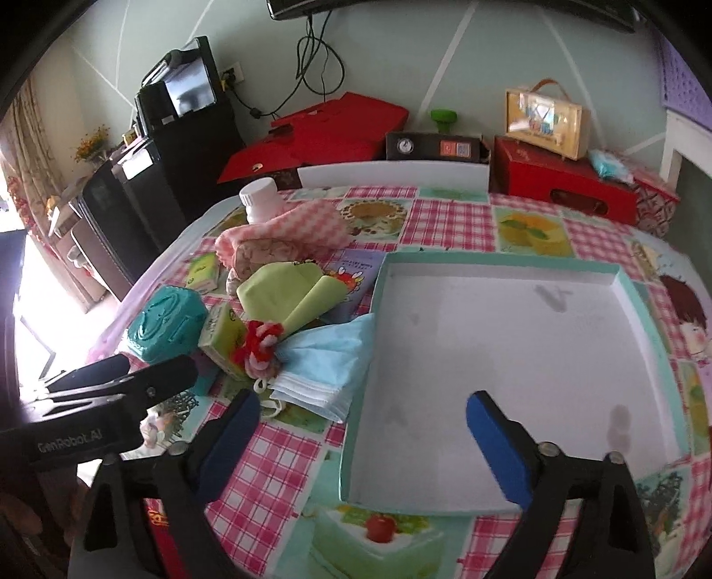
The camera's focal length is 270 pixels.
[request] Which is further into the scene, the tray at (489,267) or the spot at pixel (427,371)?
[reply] the tray at (489,267)
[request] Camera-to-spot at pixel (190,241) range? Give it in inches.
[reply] 17.9 inches
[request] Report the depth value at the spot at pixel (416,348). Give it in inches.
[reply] 8.8 inches
